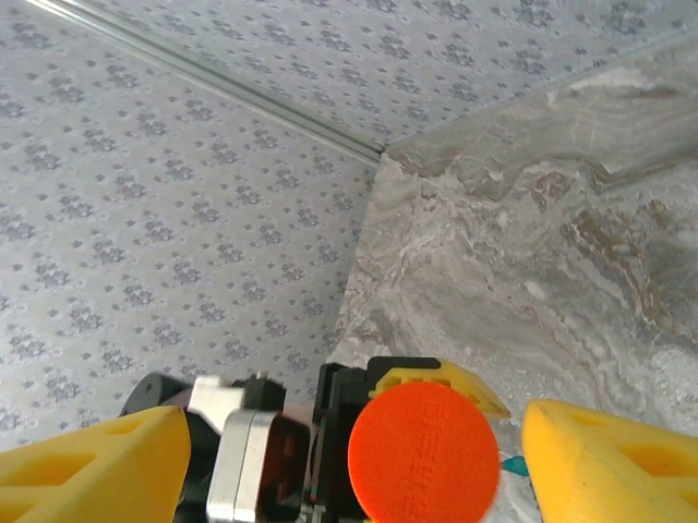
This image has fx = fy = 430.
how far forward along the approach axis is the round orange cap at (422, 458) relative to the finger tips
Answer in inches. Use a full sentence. Along the tool axis, the round orange cap at (422, 458) sits beyond the tool tip by 1.1 in.
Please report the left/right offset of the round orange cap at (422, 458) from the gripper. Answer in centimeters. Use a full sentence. The left-right offset of the round orange cap at (422, 458) with respect to the end effector is 2.2 cm right.
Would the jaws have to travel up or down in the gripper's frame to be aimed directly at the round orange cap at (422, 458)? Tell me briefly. You'd move down.
